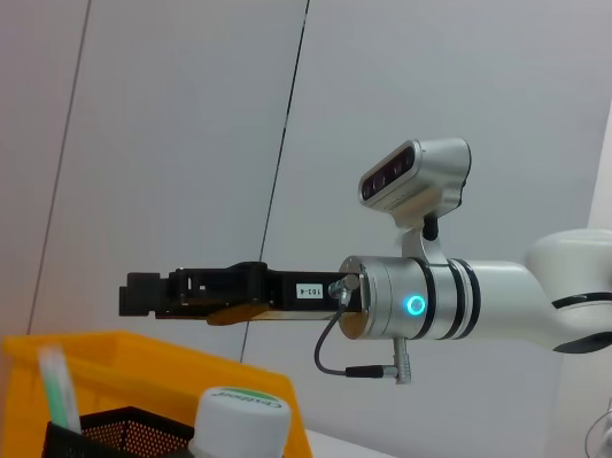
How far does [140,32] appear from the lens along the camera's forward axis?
0.67 m

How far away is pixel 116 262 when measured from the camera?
2.227 feet

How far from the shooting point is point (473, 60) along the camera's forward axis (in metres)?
0.89

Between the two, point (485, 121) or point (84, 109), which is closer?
point (84, 109)

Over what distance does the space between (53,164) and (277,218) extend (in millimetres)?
407

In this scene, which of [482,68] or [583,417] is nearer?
[482,68]

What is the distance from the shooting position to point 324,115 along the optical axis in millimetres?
948

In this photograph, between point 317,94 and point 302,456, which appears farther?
point 317,94

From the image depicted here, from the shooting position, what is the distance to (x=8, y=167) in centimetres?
54.5

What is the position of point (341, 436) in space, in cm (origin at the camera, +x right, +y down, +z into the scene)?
(4.5, 26.6, 88.9)

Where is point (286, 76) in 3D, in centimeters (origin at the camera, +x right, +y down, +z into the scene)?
(-2.7, -20.7, 95.6)

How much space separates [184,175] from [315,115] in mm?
256

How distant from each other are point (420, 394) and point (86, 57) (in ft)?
1.79

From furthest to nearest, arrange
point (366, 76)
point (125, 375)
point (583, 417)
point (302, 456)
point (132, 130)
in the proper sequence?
point (583, 417) > point (366, 76) > point (132, 130) > point (302, 456) > point (125, 375)

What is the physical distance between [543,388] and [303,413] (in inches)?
11.73

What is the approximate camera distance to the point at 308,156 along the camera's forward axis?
0.95m

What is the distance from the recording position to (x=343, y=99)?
94.1 centimetres

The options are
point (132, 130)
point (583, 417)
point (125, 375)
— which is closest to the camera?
point (125, 375)

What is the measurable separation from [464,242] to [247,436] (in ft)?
2.23

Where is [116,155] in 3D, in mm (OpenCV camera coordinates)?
(-178, -69, 658)

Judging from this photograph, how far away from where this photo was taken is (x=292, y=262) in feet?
3.08

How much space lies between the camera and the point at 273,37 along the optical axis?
2.978 ft

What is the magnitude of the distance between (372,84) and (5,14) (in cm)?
51.0
